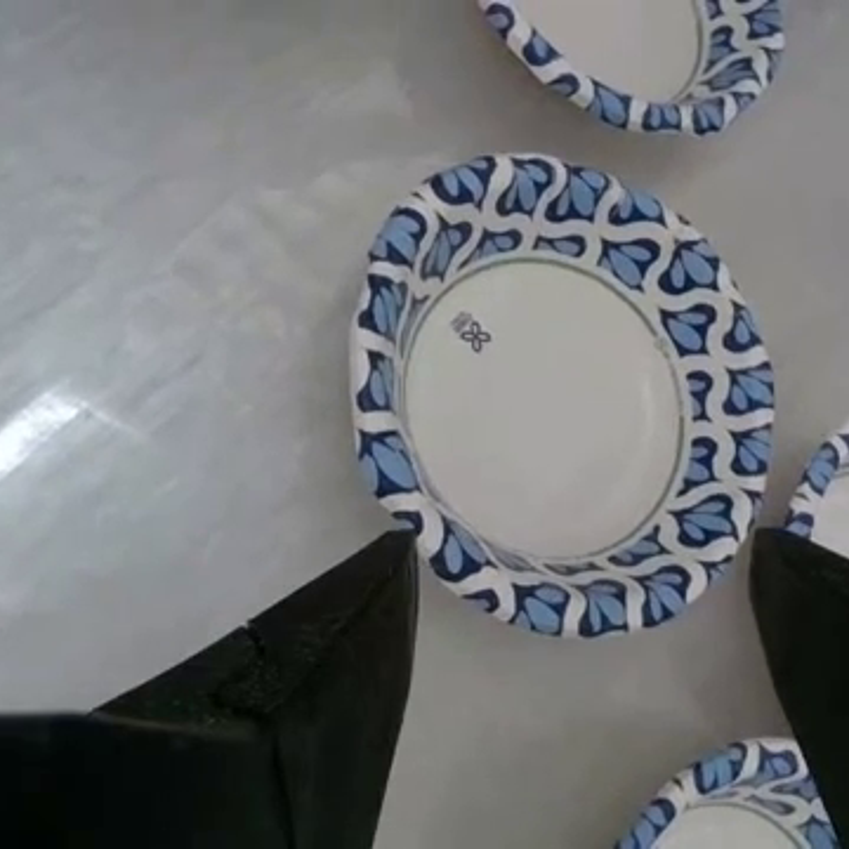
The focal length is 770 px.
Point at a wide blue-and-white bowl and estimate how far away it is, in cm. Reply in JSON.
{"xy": [512, 208], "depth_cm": 30.2}
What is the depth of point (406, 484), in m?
0.254
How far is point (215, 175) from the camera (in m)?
0.284
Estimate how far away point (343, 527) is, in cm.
28.2
